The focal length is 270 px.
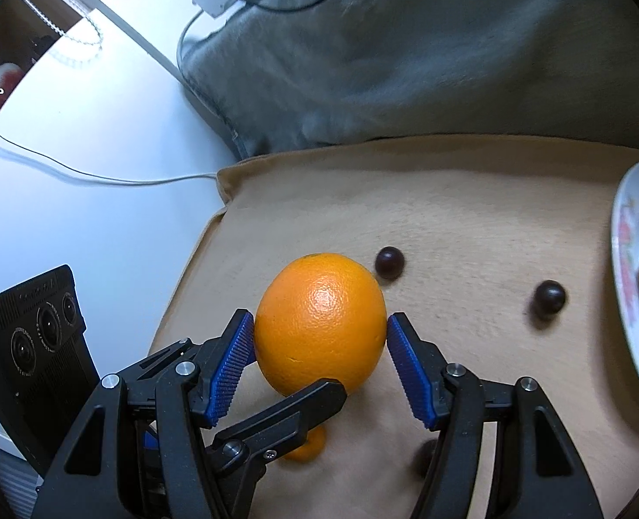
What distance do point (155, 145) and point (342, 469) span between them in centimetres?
39.5

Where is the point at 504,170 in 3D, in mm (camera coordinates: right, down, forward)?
(147, -68, 166)

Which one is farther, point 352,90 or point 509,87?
point 352,90

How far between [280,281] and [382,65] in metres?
0.168

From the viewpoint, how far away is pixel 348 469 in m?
0.139

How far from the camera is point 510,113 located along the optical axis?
134 mm

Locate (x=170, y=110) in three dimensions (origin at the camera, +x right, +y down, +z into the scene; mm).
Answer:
(-201, -198, 280)

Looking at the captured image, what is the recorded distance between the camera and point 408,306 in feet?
0.577

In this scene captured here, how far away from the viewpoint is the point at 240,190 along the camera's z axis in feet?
1.200

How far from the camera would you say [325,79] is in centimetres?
19.1

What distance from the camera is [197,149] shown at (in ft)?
1.071

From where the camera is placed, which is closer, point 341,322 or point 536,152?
point 341,322

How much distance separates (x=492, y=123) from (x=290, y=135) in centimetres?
22.7

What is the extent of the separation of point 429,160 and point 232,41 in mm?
227

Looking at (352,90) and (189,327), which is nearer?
(352,90)

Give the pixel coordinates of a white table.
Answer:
(76,212)

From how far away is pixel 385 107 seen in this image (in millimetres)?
184

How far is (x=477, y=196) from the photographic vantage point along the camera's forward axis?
0.175 meters

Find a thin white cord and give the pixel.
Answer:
[97,177]
